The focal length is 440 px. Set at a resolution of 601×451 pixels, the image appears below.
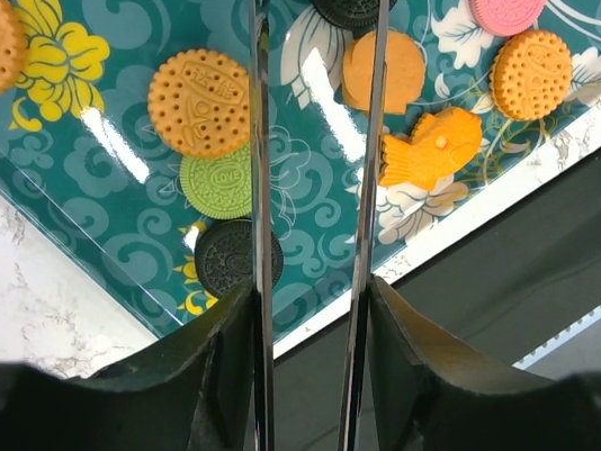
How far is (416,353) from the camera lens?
8.2 centimetres

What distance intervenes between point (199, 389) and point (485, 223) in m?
0.250

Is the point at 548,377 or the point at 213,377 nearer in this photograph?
the point at 213,377

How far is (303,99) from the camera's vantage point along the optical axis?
22.2 centimetres

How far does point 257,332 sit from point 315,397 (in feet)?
0.588

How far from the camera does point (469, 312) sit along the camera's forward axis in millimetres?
295

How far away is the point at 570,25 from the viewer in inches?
9.59

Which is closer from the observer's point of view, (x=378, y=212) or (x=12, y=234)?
(x=12, y=234)

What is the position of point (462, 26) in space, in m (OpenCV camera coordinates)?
(0.085, -0.105, 0.229)

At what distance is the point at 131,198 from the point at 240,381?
0.142 m

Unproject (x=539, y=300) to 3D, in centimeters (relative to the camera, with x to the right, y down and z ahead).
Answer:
(17.0, 5.4, 30.6)

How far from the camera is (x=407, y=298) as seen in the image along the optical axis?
0.922 feet

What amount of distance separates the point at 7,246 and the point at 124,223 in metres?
0.056

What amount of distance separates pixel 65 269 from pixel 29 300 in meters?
0.025

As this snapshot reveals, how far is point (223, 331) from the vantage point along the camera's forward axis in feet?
0.313

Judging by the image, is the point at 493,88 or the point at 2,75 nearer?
the point at 2,75

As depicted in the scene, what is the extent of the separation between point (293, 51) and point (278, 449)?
24.8 cm

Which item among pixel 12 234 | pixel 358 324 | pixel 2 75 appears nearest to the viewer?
pixel 358 324

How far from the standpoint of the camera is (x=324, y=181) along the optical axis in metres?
0.239

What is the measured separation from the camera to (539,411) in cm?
3.8

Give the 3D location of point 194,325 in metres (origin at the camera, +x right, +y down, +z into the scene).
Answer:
(-0.024, 0.023, 0.101)

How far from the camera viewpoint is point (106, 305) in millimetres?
238

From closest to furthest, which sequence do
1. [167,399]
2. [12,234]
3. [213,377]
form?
[167,399], [213,377], [12,234]
